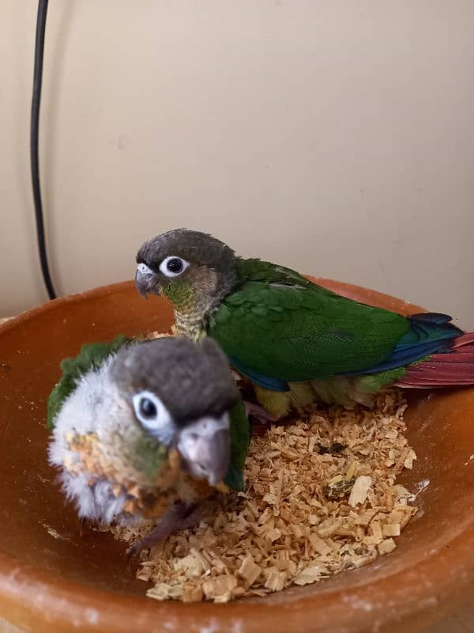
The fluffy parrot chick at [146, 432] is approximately 0.07 m in width.
